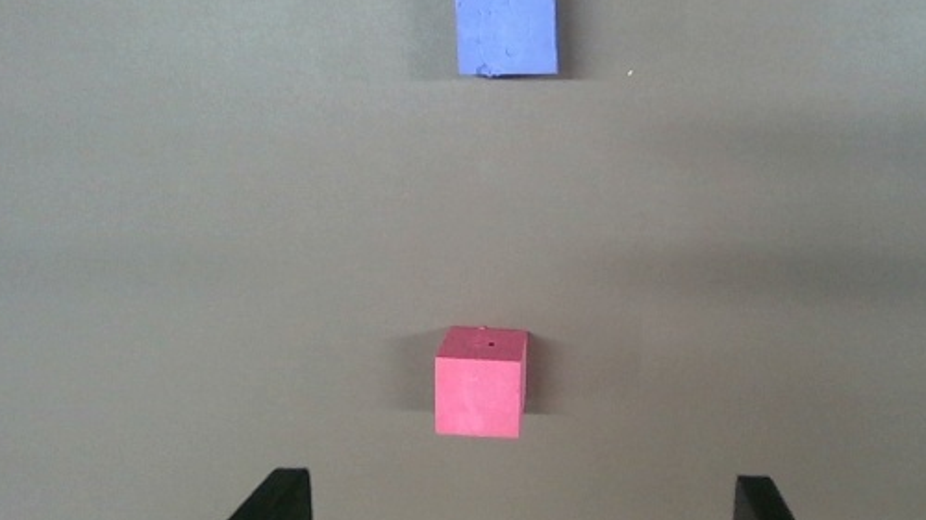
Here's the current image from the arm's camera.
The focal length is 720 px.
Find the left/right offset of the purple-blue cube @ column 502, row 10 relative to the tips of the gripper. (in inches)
1.2 to the left
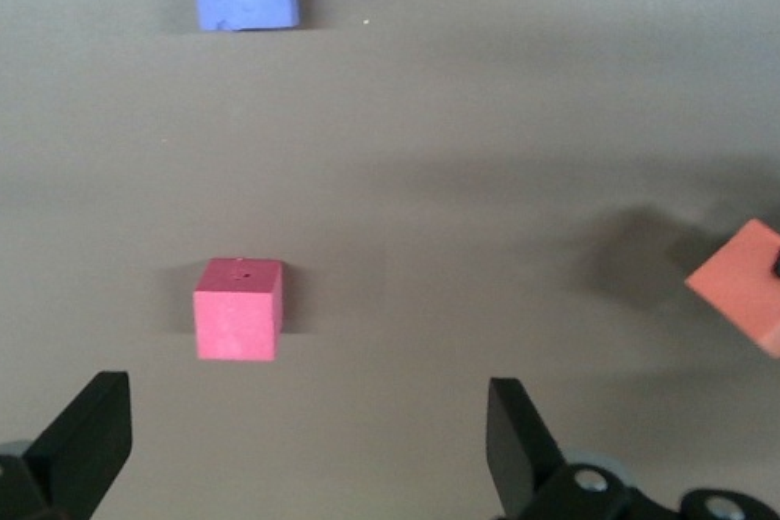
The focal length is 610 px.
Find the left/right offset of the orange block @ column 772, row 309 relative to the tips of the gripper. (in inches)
12.0 to the right
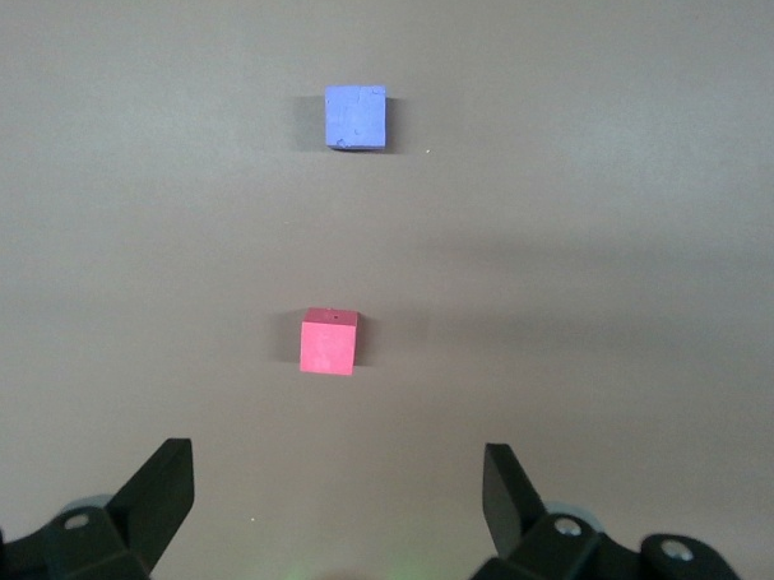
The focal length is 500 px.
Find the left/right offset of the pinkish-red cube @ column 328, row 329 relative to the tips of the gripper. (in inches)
1.4 to the left
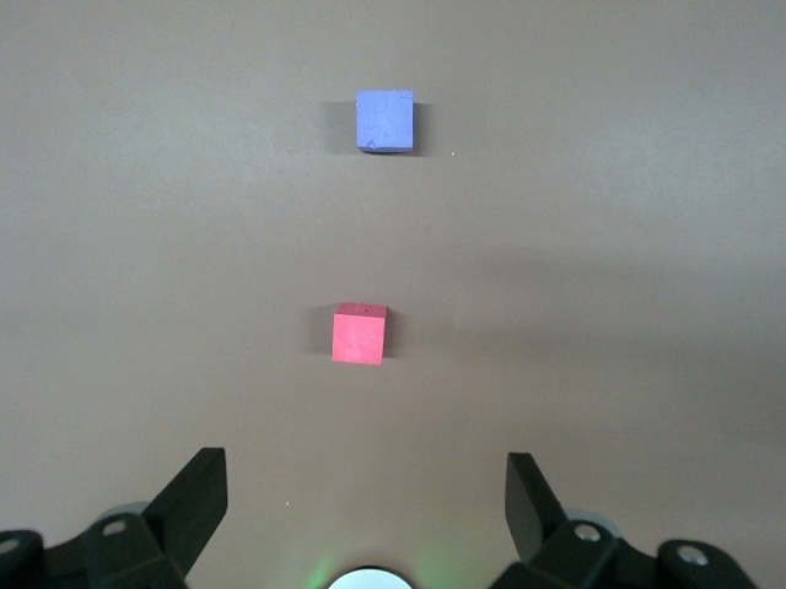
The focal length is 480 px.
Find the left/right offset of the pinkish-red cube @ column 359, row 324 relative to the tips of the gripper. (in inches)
1.4 to the left
